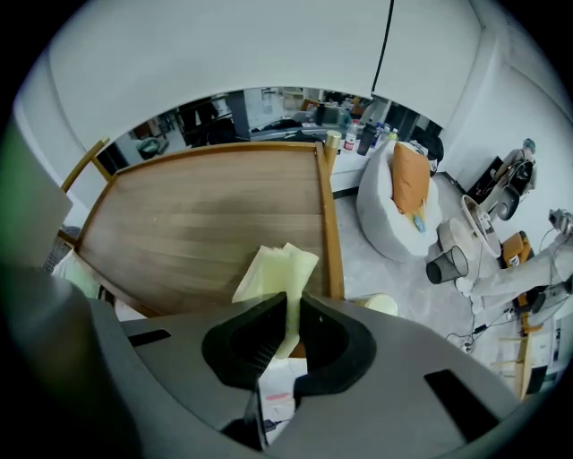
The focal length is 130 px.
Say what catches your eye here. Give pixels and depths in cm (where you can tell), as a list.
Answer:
- white beanbag (383, 217): 62.9 cm
- folded pale yellow cloth (277, 274): 11.9 cm
- grey bin (446, 264)

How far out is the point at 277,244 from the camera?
0.14m

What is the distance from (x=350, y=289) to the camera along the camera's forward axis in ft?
2.42

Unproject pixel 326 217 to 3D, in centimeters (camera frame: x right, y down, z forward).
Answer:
(3.6, -1.1, 13.9)

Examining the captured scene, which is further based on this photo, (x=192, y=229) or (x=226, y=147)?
(x=226, y=147)

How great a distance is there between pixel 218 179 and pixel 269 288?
18.0 cm

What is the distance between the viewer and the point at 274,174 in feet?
0.64

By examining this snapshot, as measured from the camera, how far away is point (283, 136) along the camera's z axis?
76.1cm

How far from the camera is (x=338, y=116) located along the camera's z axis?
107.6cm

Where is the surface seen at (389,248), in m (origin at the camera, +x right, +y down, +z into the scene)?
(0.584, 0.125, 0.708)

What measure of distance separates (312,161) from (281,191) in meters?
0.09

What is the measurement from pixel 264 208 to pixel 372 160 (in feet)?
2.94

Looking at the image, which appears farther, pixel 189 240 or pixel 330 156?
pixel 330 156

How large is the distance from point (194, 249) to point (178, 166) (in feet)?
0.70

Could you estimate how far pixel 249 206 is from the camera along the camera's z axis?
16.6cm

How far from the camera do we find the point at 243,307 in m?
0.07

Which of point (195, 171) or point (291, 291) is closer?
point (291, 291)

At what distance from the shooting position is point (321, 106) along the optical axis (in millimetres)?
971
